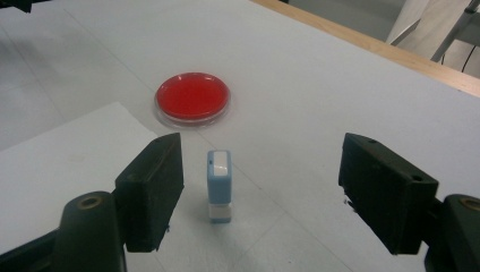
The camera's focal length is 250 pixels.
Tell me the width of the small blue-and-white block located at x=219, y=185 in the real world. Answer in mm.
About 14 mm across.
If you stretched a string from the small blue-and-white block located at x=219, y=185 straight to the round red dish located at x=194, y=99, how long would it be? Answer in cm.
I'd say 13.7 cm.
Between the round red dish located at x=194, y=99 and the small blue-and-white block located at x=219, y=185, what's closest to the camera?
The small blue-and-white block is closest.
